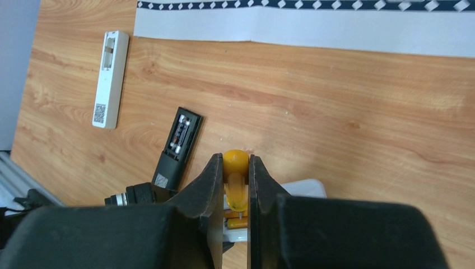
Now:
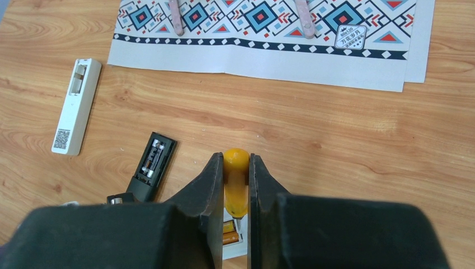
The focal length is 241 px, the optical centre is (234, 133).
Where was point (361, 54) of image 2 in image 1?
[423, 8]
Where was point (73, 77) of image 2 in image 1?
[104, 51]
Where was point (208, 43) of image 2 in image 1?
[233, 6]
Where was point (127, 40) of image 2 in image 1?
[151, 8]
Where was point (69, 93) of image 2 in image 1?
[102, 67]
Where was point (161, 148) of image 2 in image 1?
[187, 124]
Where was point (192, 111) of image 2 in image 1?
[217, 85]
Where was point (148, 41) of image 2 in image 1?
[171, 8]
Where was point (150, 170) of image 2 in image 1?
[178, 146]
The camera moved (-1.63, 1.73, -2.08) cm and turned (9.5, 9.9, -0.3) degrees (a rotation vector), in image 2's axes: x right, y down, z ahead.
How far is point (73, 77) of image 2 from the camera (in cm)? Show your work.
Match in image 1: (104, 51)
Lens distortion: small
With the camera's turn undone = (104, 51) rotated by (-9.5, -9.9, 0.3) degrees = (52, 86)
Parallax in x = 52 - 73 = -21 px
Pixels from centre = 52 - 234 = -182 px
Depth = (focal length * move right - pixels from centre * move ahead) / parallax = (241 * (-1.63) - (-182) * (-2.08)) / (-21) = (-392.83 - 378.56) / (-21) = -771.39 / (-21) = 36.7 cm
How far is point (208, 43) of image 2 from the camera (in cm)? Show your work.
Match in image 1: (233, 6)
Lens distortion: small
With the camera's turn undone = (233, 6) rotated by (-9.5, -9.9, 0.3) degrees = (193, 52)
Parallax in x = 193 - 208 = -15 px
Pixels from centre = 193 - 234 = -41 px
Depth = (focal length * move right - pixels from centre * move ahead) / parallax = (241 * (-1.63) - (-41) * (-2.08)) / (-15) = (-392.83 - 85.28) / (-15) = -478.11 / (-15) = 31.9 cm
